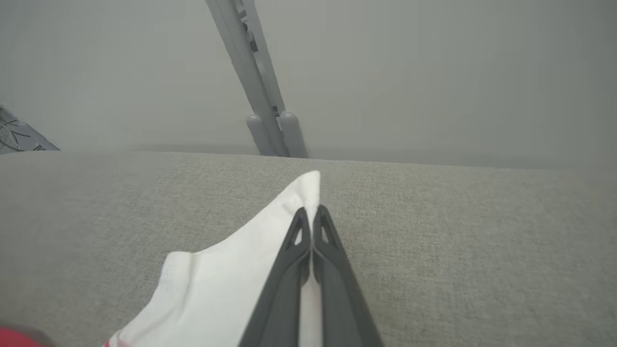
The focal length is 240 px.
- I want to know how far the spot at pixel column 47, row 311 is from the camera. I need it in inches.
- roughly 6.1in
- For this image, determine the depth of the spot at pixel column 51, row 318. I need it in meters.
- roughly 0.151m
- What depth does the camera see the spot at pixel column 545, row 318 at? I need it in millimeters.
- roughly 109mm
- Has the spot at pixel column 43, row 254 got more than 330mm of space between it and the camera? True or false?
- false
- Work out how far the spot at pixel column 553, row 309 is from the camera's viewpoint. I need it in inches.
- roughly 4.4in
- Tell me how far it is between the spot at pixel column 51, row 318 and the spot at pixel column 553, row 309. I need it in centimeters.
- roughly 29.9cm
